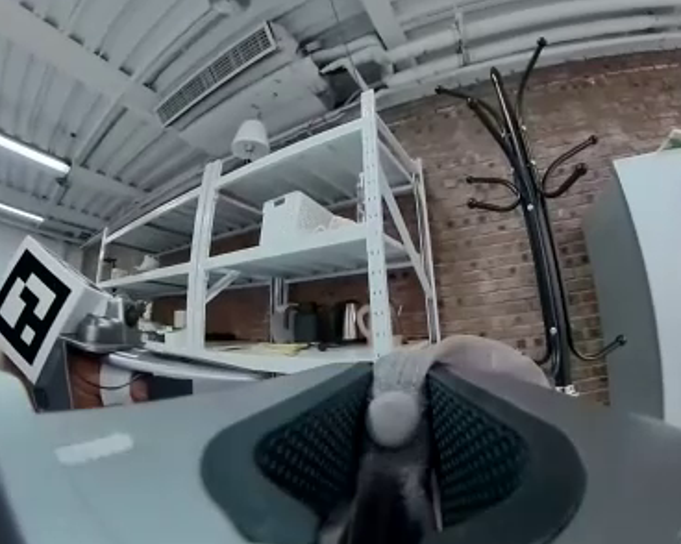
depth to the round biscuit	Not found.
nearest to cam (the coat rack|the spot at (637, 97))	The coat rack.
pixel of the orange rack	No orange rack visible.
